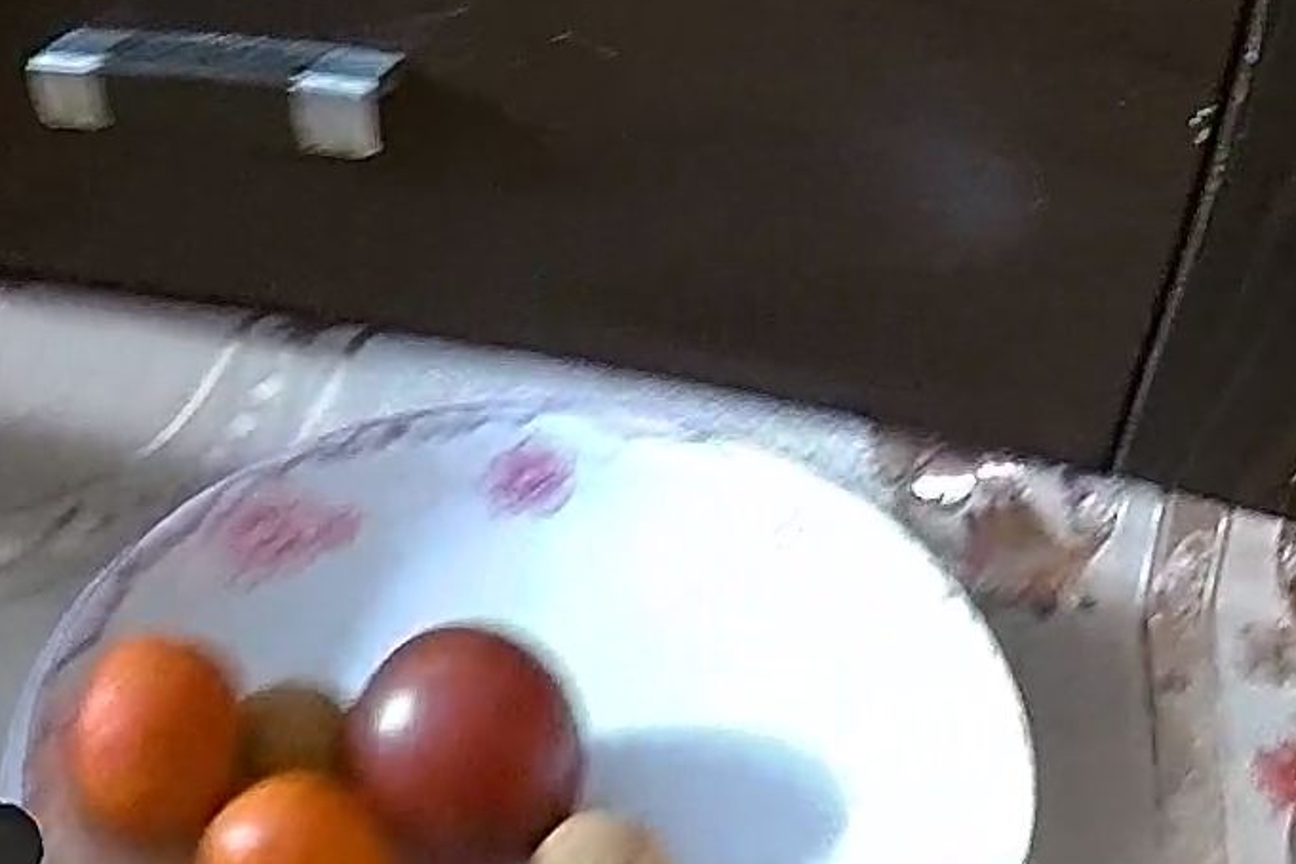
> If the photo is rotated 90 degrees clockwise, which ends up farther left: the metal drawer handle or the small orange near column 158, row 708?
a: the metal drawer handle
b: the small orange
b
> To centre the metal drawer handle, which direction would be counterproductive to pan, right or left?
a: left
b: right
b
> If the gripper ignored the item closer to the image's top edge, which of the small orange near column 158, row 708 or the metal drawer handle would it pick?
a: the small orange
b: the metal drawer handle
a
> If I push the metal drawer handle from its right side, will it move away from the centre or toward the centre of the photo?
a: away from the centre
b: toward the centre
a
